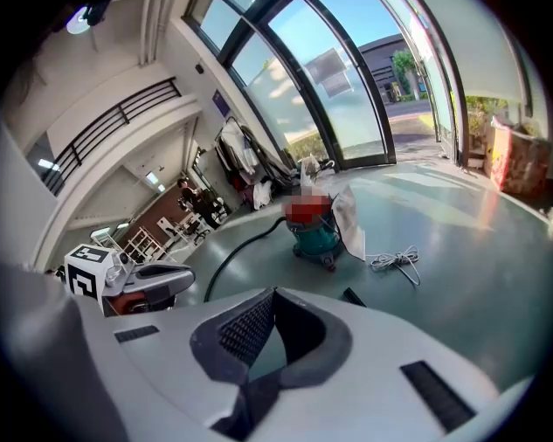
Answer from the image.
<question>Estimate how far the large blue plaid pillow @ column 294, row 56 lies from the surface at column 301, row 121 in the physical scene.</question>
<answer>No large blue plaid pillow in view, so I can't say.</answer>
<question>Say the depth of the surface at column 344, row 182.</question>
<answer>That's 1.51 m.</answer>
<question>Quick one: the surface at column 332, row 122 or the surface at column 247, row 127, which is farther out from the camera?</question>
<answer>Probably the surface at column 247, row 127.</answer>
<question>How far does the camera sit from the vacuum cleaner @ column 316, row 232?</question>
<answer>Approximately 0.74 m.</answer>
